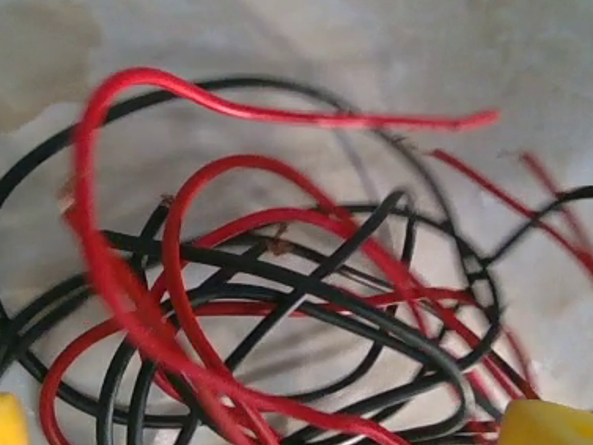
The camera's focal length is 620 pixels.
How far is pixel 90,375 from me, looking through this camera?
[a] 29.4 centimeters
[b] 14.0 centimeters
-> b
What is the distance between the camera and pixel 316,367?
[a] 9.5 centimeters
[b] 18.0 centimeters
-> b
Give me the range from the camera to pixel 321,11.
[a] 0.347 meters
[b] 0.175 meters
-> b
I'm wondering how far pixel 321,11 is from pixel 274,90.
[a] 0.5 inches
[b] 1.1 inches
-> b
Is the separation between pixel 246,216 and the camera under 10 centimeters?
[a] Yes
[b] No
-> b
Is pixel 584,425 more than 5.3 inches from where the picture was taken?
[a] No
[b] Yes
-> a
